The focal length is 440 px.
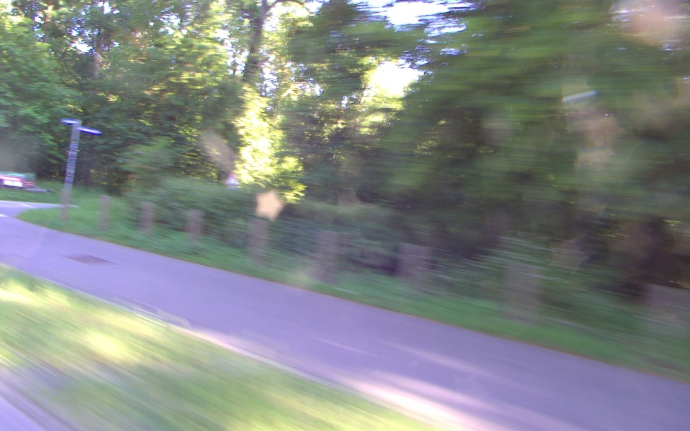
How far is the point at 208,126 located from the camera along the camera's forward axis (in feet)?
81.0

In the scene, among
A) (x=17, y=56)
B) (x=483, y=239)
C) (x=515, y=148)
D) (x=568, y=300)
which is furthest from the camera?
(x=17, y=56)

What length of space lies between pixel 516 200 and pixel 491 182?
57.4 inches

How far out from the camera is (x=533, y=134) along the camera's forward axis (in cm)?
582

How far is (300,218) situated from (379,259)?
3.35 meters

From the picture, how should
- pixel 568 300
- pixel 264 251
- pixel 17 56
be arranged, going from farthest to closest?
pixel 17 56 → pixel 264 251 → pixel 568 300

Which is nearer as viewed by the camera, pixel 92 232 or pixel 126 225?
pixel 92 232

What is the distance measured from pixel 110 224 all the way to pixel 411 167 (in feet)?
27.1

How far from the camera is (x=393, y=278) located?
825cm

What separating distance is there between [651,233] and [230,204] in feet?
32.6

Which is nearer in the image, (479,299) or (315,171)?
(479,299)

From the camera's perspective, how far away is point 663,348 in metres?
5.36

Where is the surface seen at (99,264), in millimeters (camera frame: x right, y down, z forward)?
(-4330, 830, 7491)

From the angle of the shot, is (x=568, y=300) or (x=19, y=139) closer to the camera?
(x=568, y=300)

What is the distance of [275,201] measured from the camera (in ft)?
35.5

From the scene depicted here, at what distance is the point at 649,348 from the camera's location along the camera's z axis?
238 inches

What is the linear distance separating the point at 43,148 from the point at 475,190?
90.3 feet

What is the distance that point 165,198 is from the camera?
10.8m

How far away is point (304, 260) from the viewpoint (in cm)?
897

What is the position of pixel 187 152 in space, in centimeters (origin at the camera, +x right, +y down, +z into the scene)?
(-943, -364, 2564)

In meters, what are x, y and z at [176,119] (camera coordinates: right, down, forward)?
(-10.44, -5.74, 26.43)

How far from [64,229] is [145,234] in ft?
9.08

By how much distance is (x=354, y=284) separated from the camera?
24.9 feet
